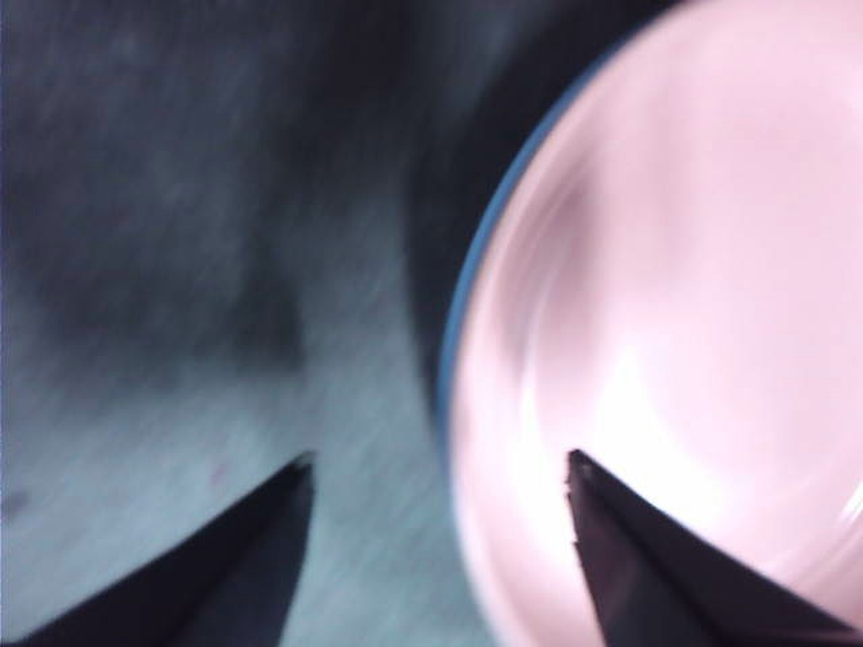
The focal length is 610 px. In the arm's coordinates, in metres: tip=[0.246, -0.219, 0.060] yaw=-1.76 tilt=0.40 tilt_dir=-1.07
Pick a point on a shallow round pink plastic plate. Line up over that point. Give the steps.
Shallow round pink plastic plate: at (674, 339)
Where the gripper would land: (399, 422)
Error right in the picture ≈ 0.076 m
Error up in the picture ≈ 0.020 m
Picture right, in the arm's axes = (cos(yaw), sin(yaw)) = (cos(-1.76), sin(-1.76)) = (-0.188, -0.982)
Picture up, in the arm's axes = (-sin(yaw), cos(yaw)) = (0.982, -0.188)
Move = error right × picture right + error up × picture up = 0.076 × (-0.188, -0.982) + 0.020 × (0.982, -0.188) = (0.005, -0.078) m
New position = tip + move = (0.246, -0.219) + (0.005, -0.078) = (0.251, -0.297) m
Length of the move = √(0.005² + (-0.078)²) = 0.078 m
Lined up before moving (within 0.02 m)? 0.078 ≥ 0.02, so no
